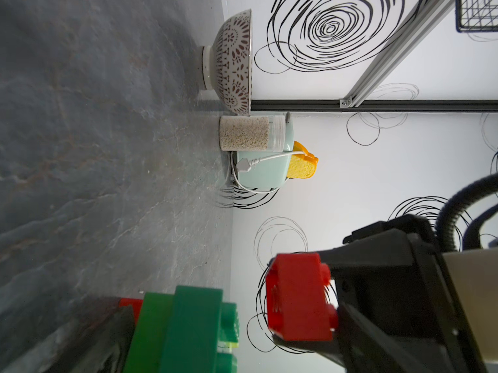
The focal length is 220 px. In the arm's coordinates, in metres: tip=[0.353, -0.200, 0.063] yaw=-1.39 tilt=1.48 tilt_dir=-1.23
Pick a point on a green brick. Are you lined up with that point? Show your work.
Green brick: pixel (140, 371)
Where the gripper would land if lowered vertically: (233, 314)
Gap right in the image ≈ -0.025 m
Gap up in the image ≈ -0.001 m
Image right, in the arm's axes = (cos(yaw), sin(yaw)) = (cos(-1.39), sin(-1.39)) = (0.180, -0.984)
Image up, in the arm's axes = (-sin(yaw), cos(yaw)) = (0.984, 0.180)
Move = gap right × image right + gap up × image up = -0.025 × (0.180, -0.984) + (-0.001) × (0.984, 0.180) = (-0.005, 0.024) m
Target = tip + move = (0.353, -0.200) + (-0.005, 0.024) = (0.348, -0.176) m
Length of the move = √((-0.005)² + 0.024²) = 0.025 m
Lined up (within 0.02 m)? 0.025 ≥ 0.02, so no
